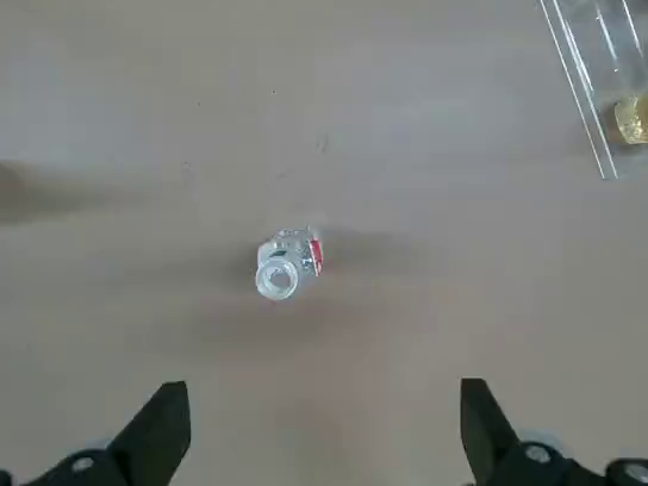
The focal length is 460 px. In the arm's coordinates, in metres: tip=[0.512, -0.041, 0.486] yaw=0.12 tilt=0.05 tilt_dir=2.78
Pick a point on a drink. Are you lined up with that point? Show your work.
Drink: at (284, 267)
Spot straight below the gripper: (364, 227)
Error right in the image ≈ -0.073 m
Error up in the image ≈ -0.017 m
Image right, in the arm's axes = (cos(yaw), sin(yaw)) = (cos(0.12), sin(0.12)) = (0.993, 0.120)
Image up, in the arm's axes = (-sin(yaw), cos(yaw)) = (-0.120, 0.993)
Move = error right × image right + error up × image up = -0.073 × (0.993, 0.120) + (-0.017) × (-0.120, 0.993) = (-0.070, -0.026) m
New position = tip + move = (0.512, -0.041) + (-0.070, -0.026) = (0.442, -0.067) m
Distance to move = √((-0.070)² + (-0.026)²) = 0.075 m
Lined up (within 0.02 m)? 0.075 ≥ 0.02, so no
